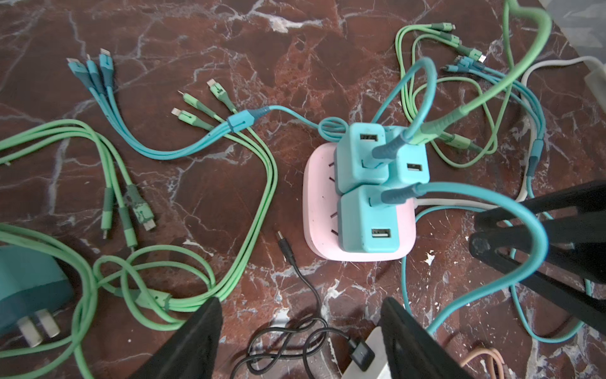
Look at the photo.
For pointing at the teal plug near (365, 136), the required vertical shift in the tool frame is up.
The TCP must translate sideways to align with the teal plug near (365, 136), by 46 millimeters to the right.
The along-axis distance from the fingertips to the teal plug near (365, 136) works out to 85 millimeters.
